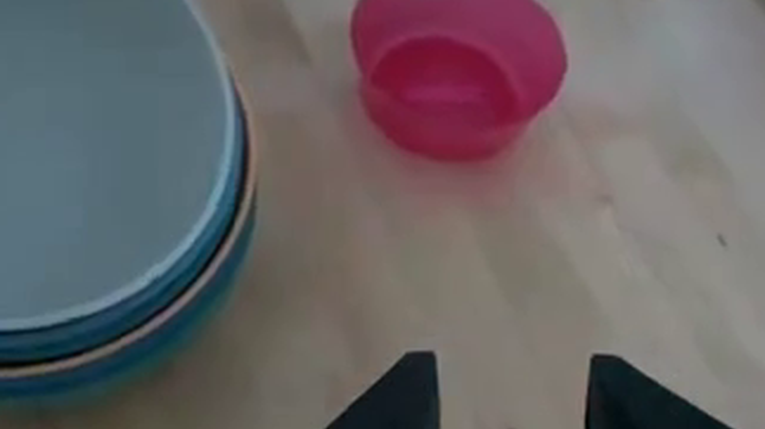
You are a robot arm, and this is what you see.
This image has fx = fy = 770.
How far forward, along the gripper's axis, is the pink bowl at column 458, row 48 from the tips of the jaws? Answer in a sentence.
Depth-wise, along the approach, the pink bowl at column 458, row 48 lies in front of the fingers by 38.9 centimetres.

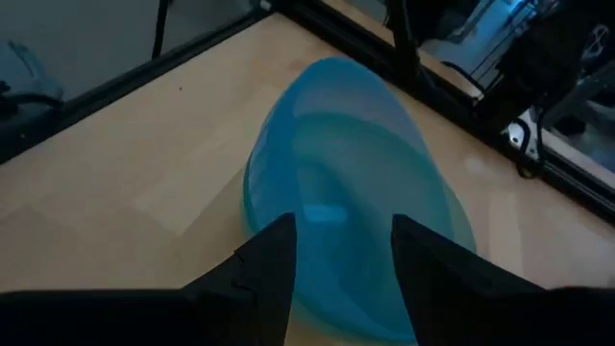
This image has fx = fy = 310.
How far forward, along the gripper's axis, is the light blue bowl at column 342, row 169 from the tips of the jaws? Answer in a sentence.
Depth-wise, along the approach, the light blue bowl at column 342, row 169 lies in front of the fingers by 12.5 centimetres.

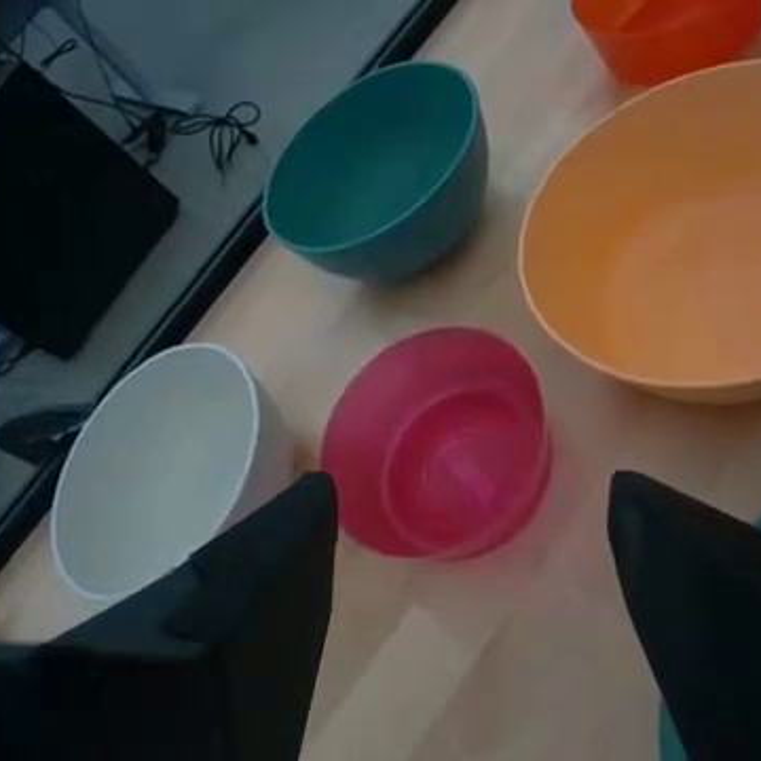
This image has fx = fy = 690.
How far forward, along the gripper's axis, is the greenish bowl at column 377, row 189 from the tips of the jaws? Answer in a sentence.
Depth-wise, along the approach, the greenish bowl at column 377, row 189 lies in front of the fingers by 38.9 centimetres.

